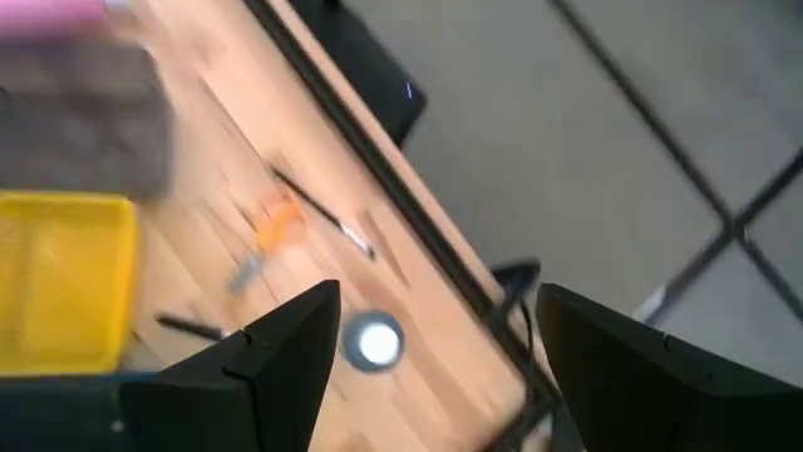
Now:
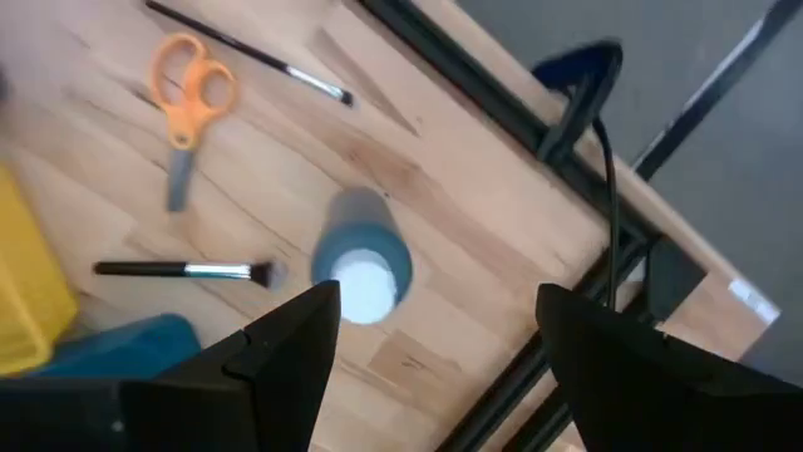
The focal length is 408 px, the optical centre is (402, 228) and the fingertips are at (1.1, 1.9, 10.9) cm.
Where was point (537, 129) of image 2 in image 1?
[487, 304]
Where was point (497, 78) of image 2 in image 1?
[469, 268]
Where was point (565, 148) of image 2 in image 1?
[502, 320]
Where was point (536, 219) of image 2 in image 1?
[477, 366]
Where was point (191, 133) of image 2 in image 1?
[267, 246]
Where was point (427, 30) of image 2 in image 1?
[432, 231]
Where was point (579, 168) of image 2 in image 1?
[510, 336]
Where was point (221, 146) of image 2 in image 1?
[282, 260]
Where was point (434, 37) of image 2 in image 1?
[436, 235]
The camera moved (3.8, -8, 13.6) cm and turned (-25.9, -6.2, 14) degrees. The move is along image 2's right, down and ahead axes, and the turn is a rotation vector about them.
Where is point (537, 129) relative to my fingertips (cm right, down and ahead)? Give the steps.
Same point in image 1: (487, 304)
Lens distortion: small
Without the rotation = (487, 304) rotated by (25.9, 6.2, -14) degrees = (532, 87)
Shift in y = 87 - 129 = -42 px
Pixels from centre = 87 - 228 = -141 px
Depth = (focal length * move down - pixels from centre * move ahead) / shift = (408 * (-8) - (-141) * 13.6) / (-42) = (-3264 - (-1917.6)) / (-42) = -1346.4 / (-42) = 32.1 cm
Right of the camera = (x - centre x) * depth / focal length = (537 - 402) * 32.1 / 408 = 10.6 cm
Down from the camera = (y - centre y) * depth / focal length = (129 - 228) * 32.1 / 408 = -7.8 cm
Offset = (right, down, depth) - fingertips = (10.6, -7.8, 32.1) - (1.1, 1.9, 10.9) = (9.5, -9.7, 21.2) cm
Would closing now pinch that exact spot? no
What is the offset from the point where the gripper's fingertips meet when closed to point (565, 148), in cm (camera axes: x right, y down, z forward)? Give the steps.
Same point in image 1: (502, 320)
Lens distortion: small
Without the rotation = (502, 320) rotated by (25.9, 6.2, -14) degrees = (550, 99)
Shift in y = 99 - 148 = -49 px
Pixels from centre = 99 - 228 = -129 px
Depth = (focal length * move down - pixels from centre * move ahead) / shift = (408 * (-8) - (-129) * 13.6) / (-49) = (-3264 - (-1754.4)) / (-49) = -1509.6 / (-49) = 30.8 cm
Right of the camera = (x - centre x) * depth / focal length = (565 - 402) * 30.8 / 408 = 12.3 cm
Down from the camera = (y - centre y) * depth / focal length = (148 - 228) * 30.8 / 408 = -6.0 cm
Offset = (right, down, depth) - fingertips = (12.3, -6.0, 30.8) - (1.1, 1.9, 10.9) = (11.2, -7.9, 19.9) cm
Would closing now pinch that exact spot? no
